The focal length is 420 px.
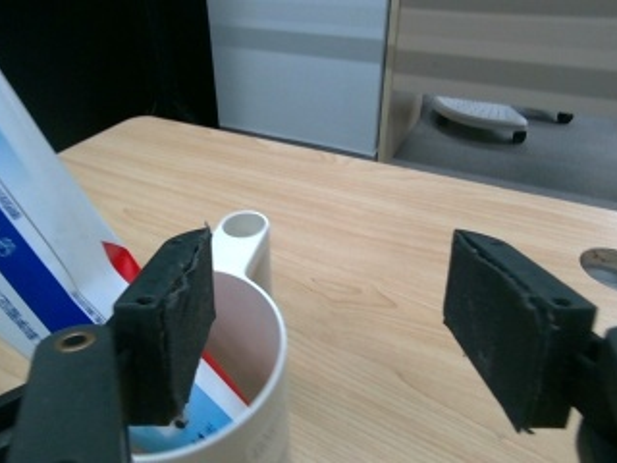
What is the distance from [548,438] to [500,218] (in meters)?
0.191

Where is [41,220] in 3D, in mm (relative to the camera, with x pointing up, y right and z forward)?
(3, -73, 112)

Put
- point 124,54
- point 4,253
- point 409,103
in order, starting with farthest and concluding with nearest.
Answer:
point 409,103
point 124,54
point 4,253

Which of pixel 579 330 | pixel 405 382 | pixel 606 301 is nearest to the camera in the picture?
pixel 579 330

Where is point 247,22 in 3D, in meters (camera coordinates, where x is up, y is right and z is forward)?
(0.736, -0.214, 1.461)

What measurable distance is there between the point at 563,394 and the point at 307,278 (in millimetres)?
237

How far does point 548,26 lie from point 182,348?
140.8cm

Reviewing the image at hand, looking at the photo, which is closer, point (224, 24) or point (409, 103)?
point (224, 24)

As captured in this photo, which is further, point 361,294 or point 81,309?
point 361,294

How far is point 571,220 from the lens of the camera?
35.3 cm

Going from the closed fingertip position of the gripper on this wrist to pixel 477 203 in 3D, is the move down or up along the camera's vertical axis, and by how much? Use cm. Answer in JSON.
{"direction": "up", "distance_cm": 3.1}

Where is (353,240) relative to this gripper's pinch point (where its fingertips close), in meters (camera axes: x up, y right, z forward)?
(0.000, 0.031, 0.224)

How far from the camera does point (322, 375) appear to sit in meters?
0.239

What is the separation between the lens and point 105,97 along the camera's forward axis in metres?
1.380

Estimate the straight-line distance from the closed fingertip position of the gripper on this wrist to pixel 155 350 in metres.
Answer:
0.055

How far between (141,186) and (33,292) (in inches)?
12.48

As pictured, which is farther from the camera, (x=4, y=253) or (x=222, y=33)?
(x=222, y=33)

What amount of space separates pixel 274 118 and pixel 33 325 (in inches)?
62.55

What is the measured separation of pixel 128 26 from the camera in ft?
4.388

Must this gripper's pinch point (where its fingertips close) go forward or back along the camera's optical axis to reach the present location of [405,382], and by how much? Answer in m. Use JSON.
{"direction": "forward", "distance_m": 0.123}

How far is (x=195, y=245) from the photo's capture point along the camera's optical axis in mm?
92

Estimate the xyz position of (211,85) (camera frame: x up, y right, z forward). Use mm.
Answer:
(512, -343, 1461)

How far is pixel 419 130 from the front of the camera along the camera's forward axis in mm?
1892

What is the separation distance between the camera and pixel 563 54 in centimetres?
117.9

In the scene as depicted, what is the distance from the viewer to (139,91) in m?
1.468

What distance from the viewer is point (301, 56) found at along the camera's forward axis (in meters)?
1.454

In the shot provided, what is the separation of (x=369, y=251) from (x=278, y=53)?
133.1cm
